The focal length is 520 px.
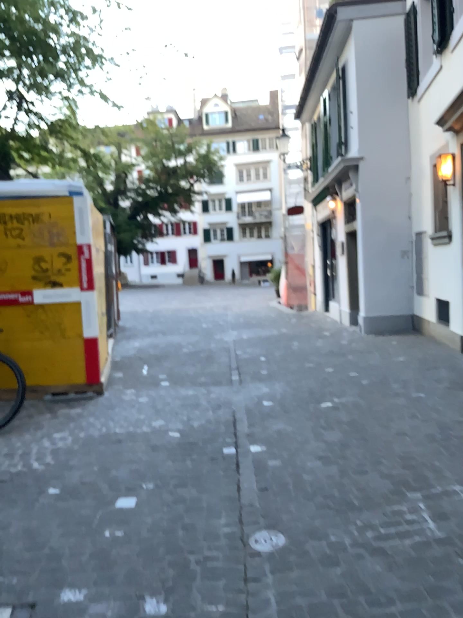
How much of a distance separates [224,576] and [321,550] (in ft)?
1.52

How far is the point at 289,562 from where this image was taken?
2.32 meters

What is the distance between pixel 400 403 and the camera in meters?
4.61

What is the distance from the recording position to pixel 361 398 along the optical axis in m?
4.89

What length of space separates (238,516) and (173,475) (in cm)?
76

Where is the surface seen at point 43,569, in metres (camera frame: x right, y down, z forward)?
(-0.85, 1.21, 2.35)

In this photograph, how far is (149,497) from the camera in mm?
3098

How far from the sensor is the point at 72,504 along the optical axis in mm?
3035

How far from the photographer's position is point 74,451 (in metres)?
4.01

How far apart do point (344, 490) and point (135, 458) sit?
1.57m

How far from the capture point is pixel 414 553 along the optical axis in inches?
90.3

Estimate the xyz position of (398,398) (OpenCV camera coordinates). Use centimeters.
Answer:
(153, 88, 477)

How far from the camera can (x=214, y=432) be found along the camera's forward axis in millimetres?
4332

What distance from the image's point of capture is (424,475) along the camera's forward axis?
3061mm

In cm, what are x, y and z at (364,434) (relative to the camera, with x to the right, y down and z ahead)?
(100, 99, 390)
